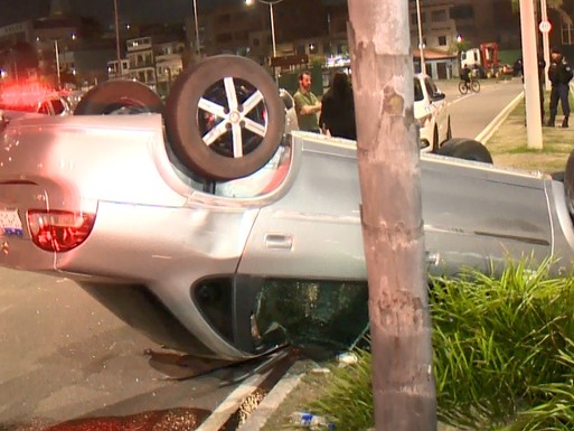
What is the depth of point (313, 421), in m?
6.41
